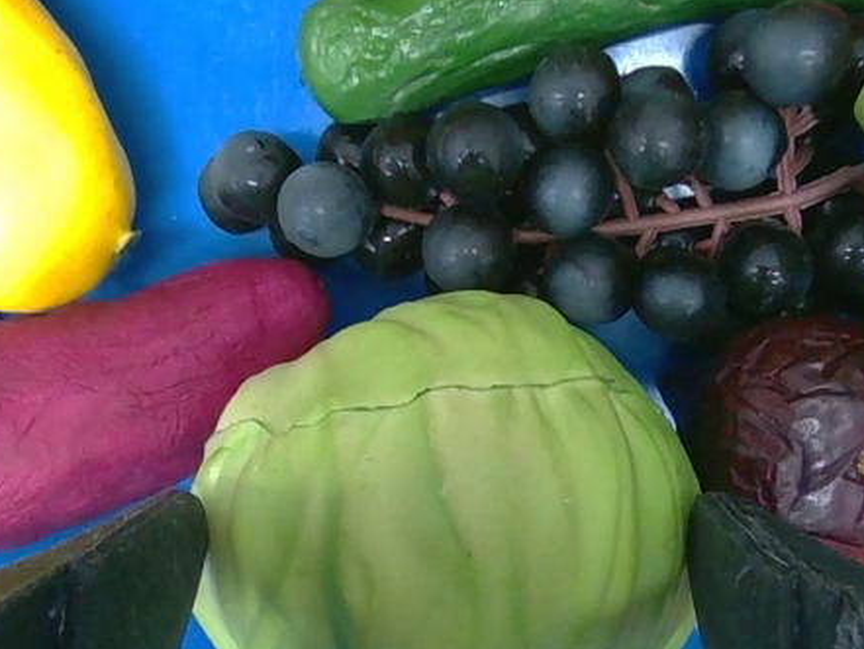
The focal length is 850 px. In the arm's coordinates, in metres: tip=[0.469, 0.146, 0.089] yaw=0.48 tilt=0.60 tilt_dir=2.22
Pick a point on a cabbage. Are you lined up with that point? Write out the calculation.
Cabbage: at (445, 483)
Where the gripper would land if lowered vertically: (443, 506)
Error right in the image ≈ 0.003 m
Error up in the image ≈ 0.012 m
Image right, in the arm's axes = (cos(yaw), sin(yaw)) = (cos(0.48), sin(0.48)) = (0.887, 0.462)
Image up, in the arm's axes = (-sin(yaw), cos(yaw)) = (-0.462, 0.887)
Move = error right · image right + error up · image up = 0.003 · (0.887, 0.462) + 0.012 · (-0.462, 0.887) = (-0.003, 0.012) m
Target = tip + move = (0.469, 0.146) + (-0.003, 0.012) = (0.466, 0.158) m
Length of the move = √((-0.003)² + 0.012²) = 0.012 m
Lined up (within 0.02 m)? 0.012 < 0.02, so yes
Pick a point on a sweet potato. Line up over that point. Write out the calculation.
Sweet potato: at (48, 420)
Where the gripper would land if lowered vertically: (443, 506)
Error right in the image ≈ -0.083 m
Error up in the image ≈ 0.007 m
Image right, in the arm's axes = (cos(yaw), sin(yaw)) = (cos(0.48), sin(0.48)) = (0.887, 0.462)
Image up, in the arm's axes = (-sin(yaw), cos(yaw)) = (-0.462, 0.887)
Move = error right · image right + error up · image up = -0.083 · (0.887, 0.462) + 0.007 · (-0.462, 0.887) = (-0.077, -0.032) m
Target = tip + move = (0.469, 0.146) + (-0.077, -0.032) = (0.392, 0.114) m
Length of the move = √((-0.077)² + (-0.032)²) = 0.083 m
Lined up to begin with (within 0.02 m)? 0.083 ≥ 0.02, so no
